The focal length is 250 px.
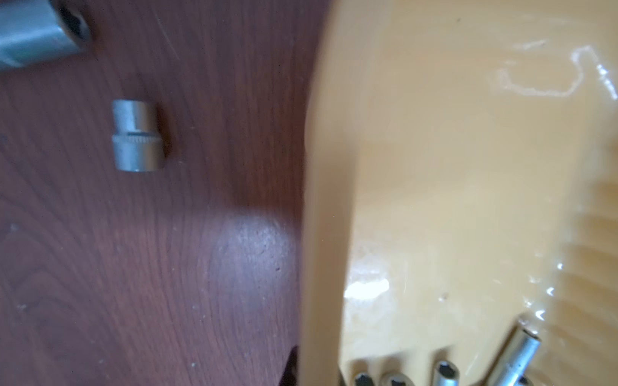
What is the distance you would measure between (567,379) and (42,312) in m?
0.281

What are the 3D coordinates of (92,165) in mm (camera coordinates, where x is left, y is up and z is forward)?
(89, 10, 107)

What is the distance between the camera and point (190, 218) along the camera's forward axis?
0.119m

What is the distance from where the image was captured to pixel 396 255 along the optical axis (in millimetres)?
126

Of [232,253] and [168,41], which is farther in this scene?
[232,253]

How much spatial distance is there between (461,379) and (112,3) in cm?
24.6

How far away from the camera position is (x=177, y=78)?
9.9cm

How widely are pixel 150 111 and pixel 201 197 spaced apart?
3.7cm

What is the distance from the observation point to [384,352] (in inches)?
5.56

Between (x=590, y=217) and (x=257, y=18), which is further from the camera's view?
(x=590, y=217)

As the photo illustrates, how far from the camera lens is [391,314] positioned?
5.33 inches

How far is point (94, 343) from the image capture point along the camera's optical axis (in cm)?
13.8

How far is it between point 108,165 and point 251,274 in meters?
0.077

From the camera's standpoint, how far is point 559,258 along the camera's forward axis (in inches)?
5.24

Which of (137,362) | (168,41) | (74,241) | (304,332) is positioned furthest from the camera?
(137,362)

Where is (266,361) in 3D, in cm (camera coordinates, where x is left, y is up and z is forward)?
(2.7, -10.1, 15.7)

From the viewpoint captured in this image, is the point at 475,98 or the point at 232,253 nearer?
the point at 475,98

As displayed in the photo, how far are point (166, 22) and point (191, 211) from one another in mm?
69

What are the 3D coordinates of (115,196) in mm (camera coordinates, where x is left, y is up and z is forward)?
(84, -2, 112)

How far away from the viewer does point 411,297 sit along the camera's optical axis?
135mm

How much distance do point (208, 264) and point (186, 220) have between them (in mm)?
25

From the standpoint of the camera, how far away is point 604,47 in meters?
0.103

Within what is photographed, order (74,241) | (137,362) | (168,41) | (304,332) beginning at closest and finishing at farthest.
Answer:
1. (304,332)
2. (168,41)
3. (74,241)
4. (137,362)
